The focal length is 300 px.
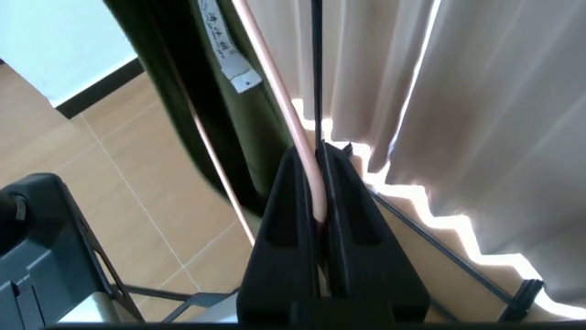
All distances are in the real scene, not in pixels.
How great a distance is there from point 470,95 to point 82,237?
2.399 ft

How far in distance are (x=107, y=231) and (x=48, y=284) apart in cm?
100.3

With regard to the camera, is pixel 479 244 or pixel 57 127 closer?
pixel 479 244

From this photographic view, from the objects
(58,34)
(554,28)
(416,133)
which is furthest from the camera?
(58,34)

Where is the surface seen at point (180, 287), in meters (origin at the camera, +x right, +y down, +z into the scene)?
(-0.400, 0.436, 1.057)

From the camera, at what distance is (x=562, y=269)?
772 millimetres

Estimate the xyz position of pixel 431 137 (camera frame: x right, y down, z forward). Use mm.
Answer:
(379, -75, 807)

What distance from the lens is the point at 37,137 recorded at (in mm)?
1505

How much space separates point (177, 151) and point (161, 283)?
1.839 feet

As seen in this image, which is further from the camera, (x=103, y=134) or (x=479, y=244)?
(x=103, y=134)

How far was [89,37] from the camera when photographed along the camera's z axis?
1.400 m

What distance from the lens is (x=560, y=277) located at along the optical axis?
2.577 ft

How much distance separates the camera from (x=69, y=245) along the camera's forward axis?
357 mm

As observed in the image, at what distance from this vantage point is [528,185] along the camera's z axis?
2.239 feet

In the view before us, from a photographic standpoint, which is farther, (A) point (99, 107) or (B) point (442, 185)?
(A) point (99, 107)

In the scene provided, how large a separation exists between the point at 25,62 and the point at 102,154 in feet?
1.658

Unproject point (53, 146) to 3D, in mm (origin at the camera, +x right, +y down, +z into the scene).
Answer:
(-1196, -97, 1464)

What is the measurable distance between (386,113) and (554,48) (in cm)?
42.5

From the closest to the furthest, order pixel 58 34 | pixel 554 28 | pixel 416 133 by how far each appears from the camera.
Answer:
pixel 554 28
pixel 416 133
pixel 58 34

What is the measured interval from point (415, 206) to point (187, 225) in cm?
86.0

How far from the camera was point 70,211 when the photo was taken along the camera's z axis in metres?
0.387

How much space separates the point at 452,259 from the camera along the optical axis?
94.5 centimetres

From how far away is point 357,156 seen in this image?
3.728 ft
